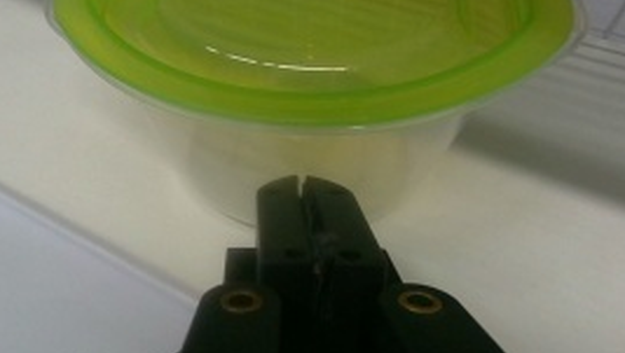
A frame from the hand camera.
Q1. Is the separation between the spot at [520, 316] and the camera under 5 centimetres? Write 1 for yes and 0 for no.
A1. 0

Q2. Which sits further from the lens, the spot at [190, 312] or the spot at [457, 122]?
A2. the spot at [457, 122]

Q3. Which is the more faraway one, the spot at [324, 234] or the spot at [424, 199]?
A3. the spot at [424, 199]

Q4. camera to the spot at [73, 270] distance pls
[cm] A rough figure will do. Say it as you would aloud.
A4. fifteen centimetres

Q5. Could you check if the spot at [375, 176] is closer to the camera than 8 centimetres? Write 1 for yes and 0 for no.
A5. 0

